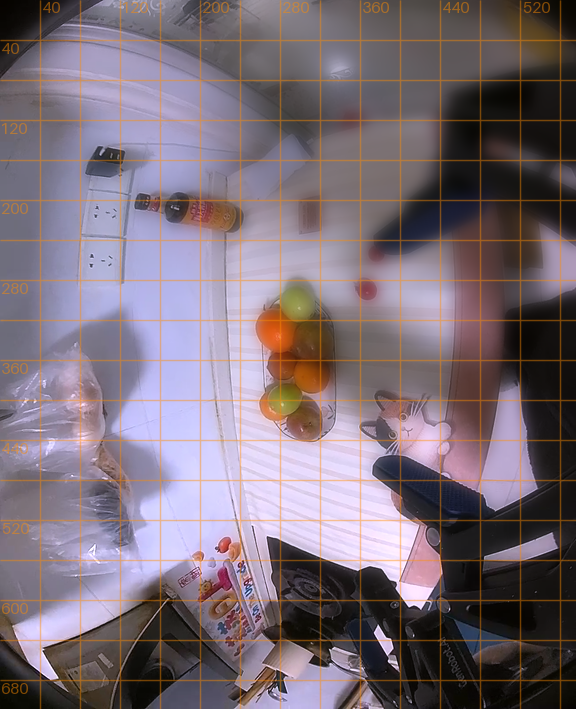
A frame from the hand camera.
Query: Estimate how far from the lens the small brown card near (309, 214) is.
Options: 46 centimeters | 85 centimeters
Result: 46 centimeters
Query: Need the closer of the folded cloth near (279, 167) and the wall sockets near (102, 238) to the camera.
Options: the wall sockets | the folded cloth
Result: the wall sockets
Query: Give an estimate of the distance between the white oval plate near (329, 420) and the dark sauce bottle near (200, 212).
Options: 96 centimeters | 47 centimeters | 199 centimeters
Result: 47 centimeters
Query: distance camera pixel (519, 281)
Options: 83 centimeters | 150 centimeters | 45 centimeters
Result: 83 centimeters
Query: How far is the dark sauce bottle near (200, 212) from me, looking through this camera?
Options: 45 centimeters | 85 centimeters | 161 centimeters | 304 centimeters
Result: 45 centimeters
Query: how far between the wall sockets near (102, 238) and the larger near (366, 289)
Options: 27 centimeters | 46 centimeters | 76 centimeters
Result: 46 centimeters
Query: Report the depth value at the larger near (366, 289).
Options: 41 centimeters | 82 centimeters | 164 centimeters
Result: 41 centimeters
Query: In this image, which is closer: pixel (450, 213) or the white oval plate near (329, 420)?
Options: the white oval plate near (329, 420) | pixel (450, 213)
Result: pixel (450, 213)
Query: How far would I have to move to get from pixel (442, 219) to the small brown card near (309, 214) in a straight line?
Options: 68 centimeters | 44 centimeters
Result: 44 centimeters
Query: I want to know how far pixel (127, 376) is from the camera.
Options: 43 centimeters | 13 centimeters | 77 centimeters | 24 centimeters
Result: 43 centimeters
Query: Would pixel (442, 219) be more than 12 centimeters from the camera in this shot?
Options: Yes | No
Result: No
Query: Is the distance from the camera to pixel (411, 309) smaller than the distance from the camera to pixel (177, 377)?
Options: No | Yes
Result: Yes
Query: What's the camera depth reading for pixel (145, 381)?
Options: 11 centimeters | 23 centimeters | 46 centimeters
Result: 46 centimeters
